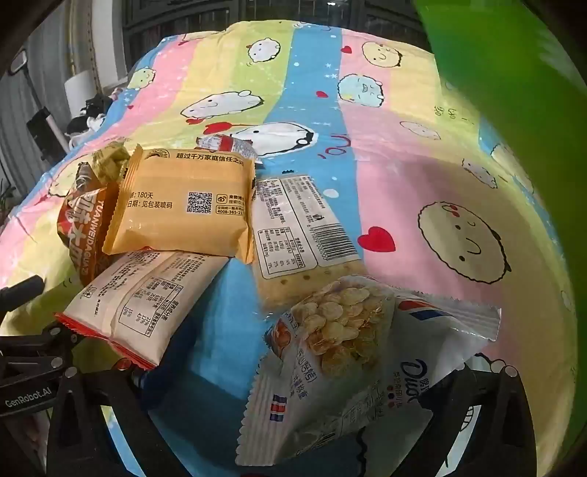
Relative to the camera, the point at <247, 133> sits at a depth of 0.253 m.
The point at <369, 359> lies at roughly 0.065 m from the camera.
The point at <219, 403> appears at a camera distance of 0.078 m.
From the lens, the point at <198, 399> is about 0.078 m away.
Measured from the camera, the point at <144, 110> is 0.358 m away.
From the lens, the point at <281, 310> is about 0.104 m away.
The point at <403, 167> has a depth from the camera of 0.211 m.
